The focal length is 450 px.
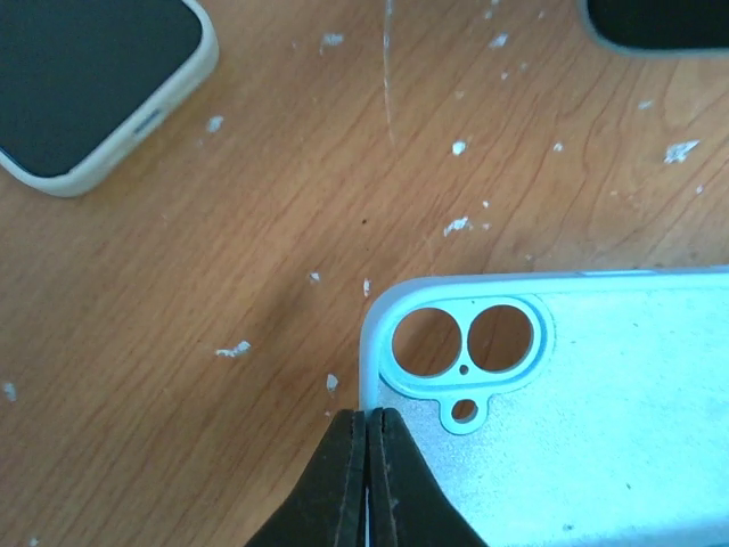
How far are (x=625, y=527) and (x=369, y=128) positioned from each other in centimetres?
13.8

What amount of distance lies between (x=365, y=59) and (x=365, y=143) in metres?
0.029

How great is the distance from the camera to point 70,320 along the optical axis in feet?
0.449

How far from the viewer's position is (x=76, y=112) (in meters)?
0.132

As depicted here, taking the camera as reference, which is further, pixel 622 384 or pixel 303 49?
pixel 303 49

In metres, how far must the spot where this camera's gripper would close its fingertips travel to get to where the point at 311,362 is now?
0.047

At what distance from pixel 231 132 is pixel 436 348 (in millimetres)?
95

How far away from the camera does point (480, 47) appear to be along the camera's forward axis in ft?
0.493

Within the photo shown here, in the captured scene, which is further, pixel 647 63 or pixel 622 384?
pixel 647 63

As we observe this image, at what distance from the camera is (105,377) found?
136 millimetres

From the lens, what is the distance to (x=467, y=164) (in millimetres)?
146

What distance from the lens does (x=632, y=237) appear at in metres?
0.146

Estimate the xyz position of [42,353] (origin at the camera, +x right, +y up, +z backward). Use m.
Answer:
(-0.098, -0.024, -0.136)

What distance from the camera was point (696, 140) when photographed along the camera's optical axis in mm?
150

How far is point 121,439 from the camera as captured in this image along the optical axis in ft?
0.440

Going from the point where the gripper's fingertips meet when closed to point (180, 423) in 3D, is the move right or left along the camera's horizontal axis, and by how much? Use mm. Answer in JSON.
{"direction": "left", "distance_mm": 56}

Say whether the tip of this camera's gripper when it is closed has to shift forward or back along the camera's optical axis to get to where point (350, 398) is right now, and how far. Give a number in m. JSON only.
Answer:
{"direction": "forward", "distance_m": 0.043}

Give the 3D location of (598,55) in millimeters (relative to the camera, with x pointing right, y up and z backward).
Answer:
(82, 75, -151)

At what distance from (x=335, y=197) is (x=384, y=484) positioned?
9.8cm

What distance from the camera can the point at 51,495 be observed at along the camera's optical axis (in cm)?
13.2

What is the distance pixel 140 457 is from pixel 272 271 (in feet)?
0.226

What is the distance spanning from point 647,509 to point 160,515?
5.50 inches

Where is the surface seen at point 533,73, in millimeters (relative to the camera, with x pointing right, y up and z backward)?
(59, 68, -150)

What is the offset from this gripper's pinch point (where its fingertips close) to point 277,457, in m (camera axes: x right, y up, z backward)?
(-0.027, -0.021, -0.040)
